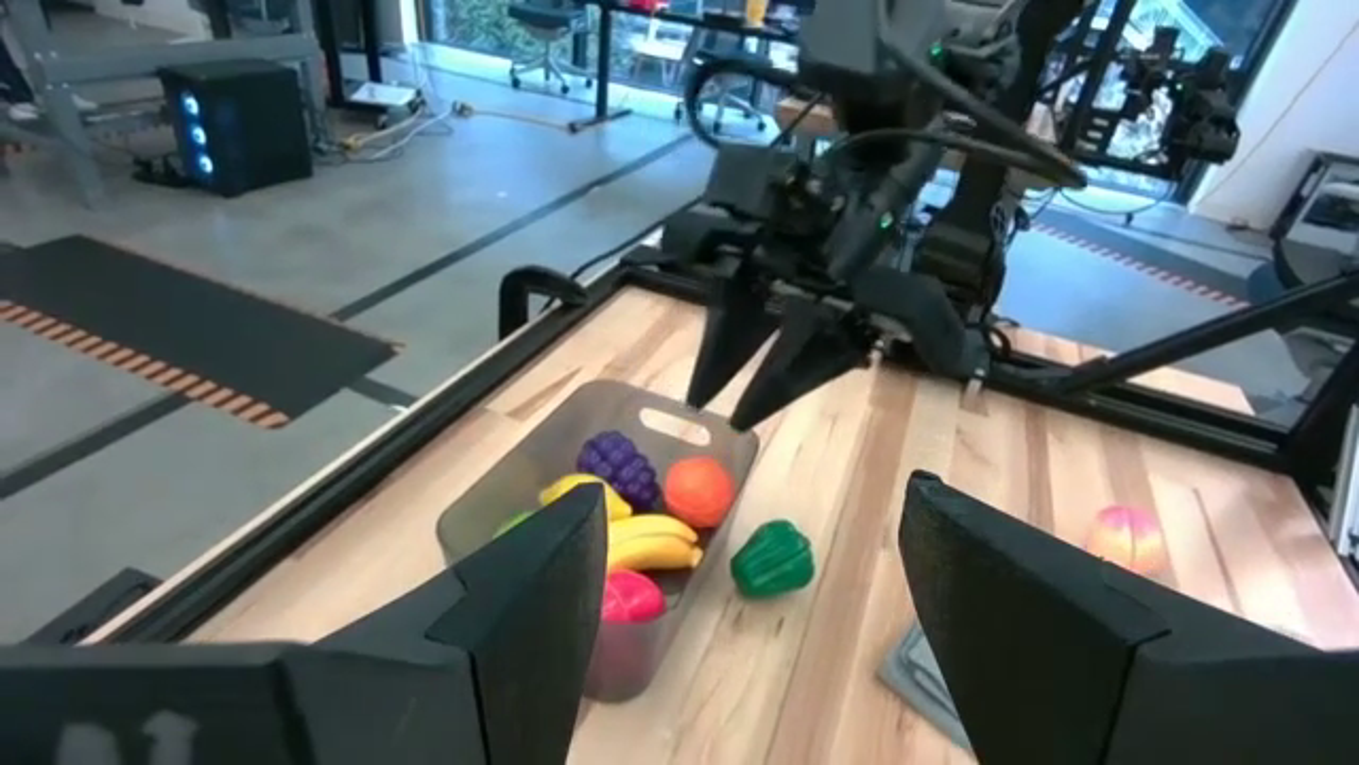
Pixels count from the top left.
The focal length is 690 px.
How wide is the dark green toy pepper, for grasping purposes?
0.053 m

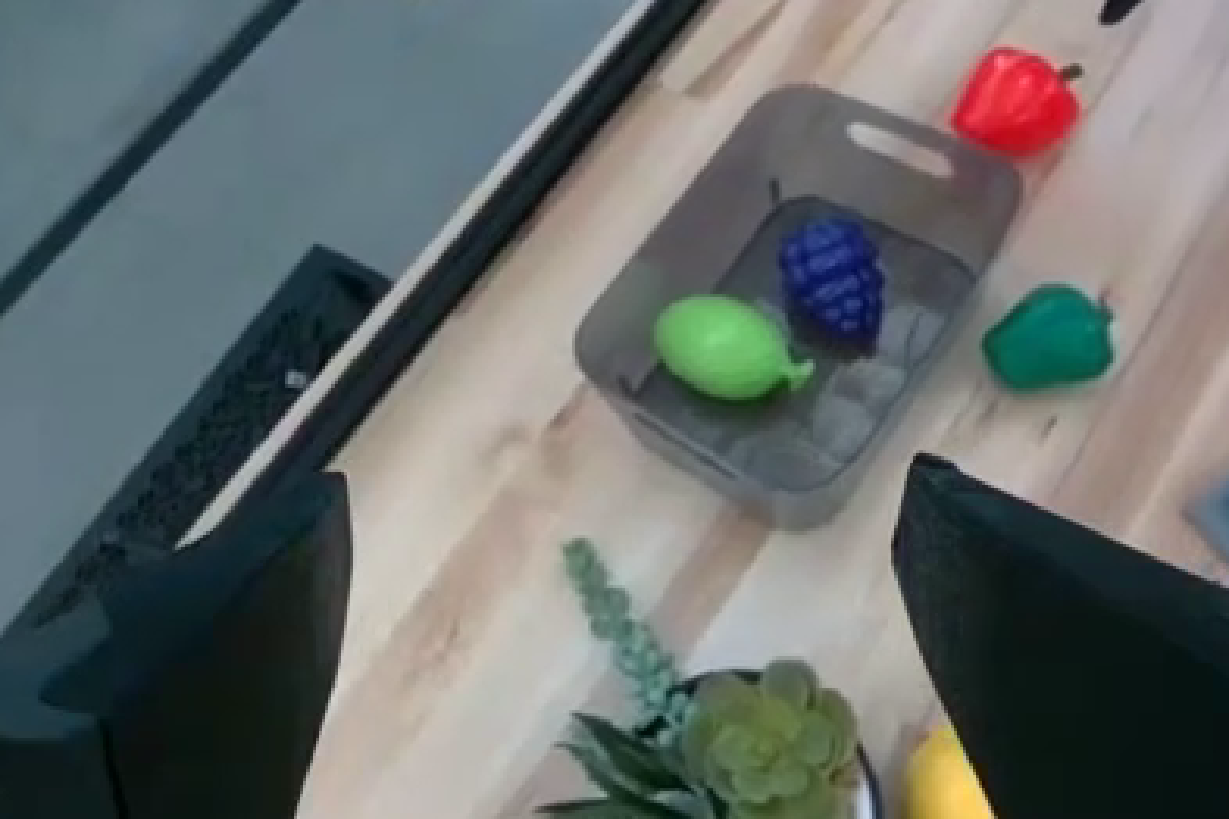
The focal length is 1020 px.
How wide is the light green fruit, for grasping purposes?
0.065 m

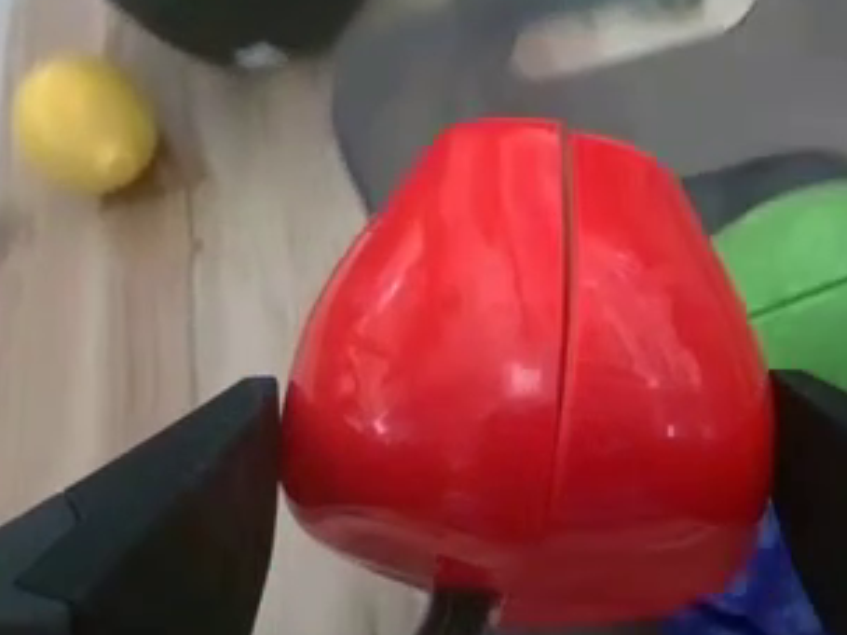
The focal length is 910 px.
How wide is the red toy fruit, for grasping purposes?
0.050 m

